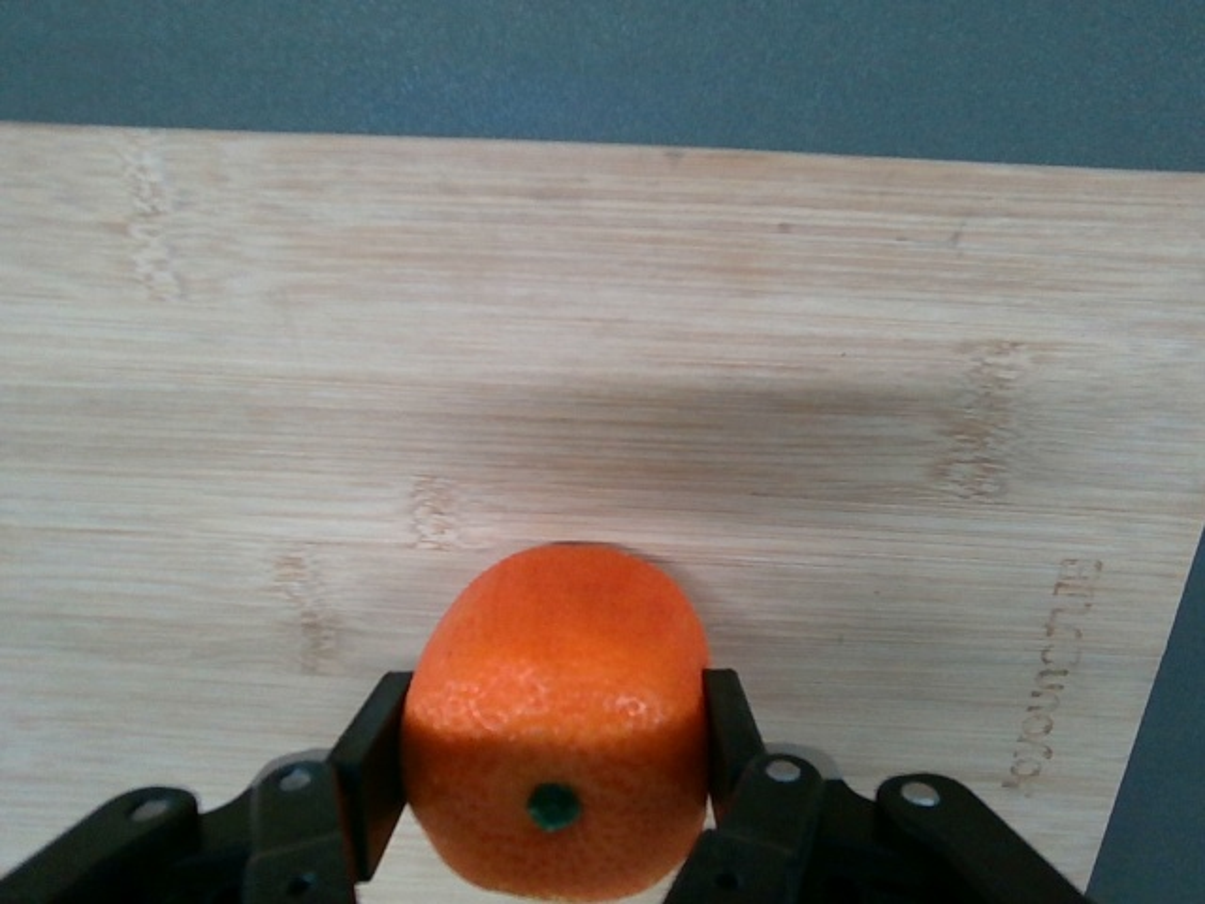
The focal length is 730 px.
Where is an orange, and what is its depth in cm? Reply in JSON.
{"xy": [554, 716], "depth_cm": 12.9}
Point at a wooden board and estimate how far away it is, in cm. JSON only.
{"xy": [885, 396], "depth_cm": 15.9}
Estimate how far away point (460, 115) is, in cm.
15.6
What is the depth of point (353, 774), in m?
0.119
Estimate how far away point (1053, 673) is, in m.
0.179
